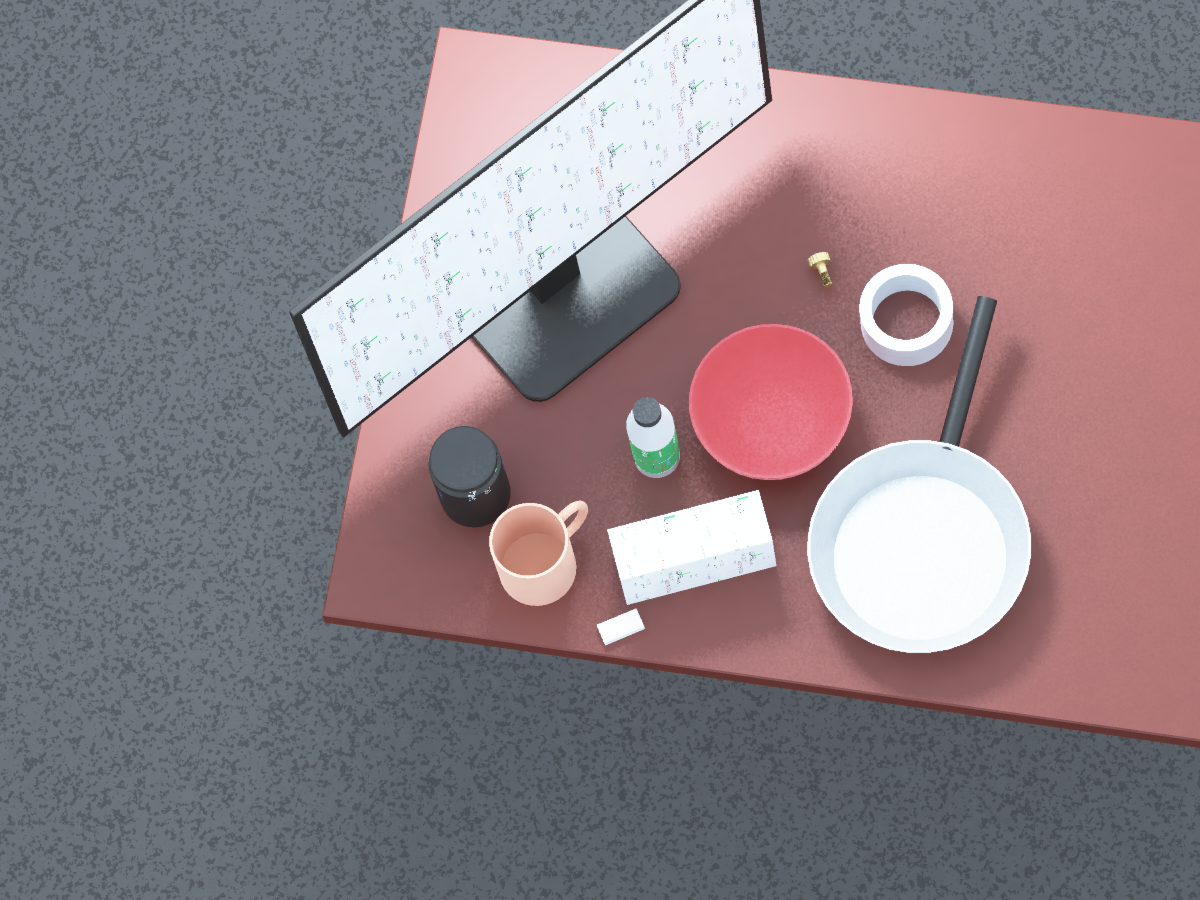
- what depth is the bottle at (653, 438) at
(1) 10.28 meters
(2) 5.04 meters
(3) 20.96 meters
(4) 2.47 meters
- (2) 5.04 meters
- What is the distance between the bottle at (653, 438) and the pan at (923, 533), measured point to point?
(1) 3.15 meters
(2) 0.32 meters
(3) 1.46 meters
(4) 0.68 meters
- (2) 0.32 meters
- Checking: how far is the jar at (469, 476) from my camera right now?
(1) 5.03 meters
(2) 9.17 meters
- (1) 5.03 meters
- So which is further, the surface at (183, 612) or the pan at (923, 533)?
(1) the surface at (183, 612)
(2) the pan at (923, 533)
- (1) the surface at (183, 612)
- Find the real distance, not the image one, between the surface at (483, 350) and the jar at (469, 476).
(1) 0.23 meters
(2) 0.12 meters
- (1) 0.23 meters
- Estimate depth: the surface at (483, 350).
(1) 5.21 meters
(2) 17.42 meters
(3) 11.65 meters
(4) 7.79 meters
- (1) 5.21 meters
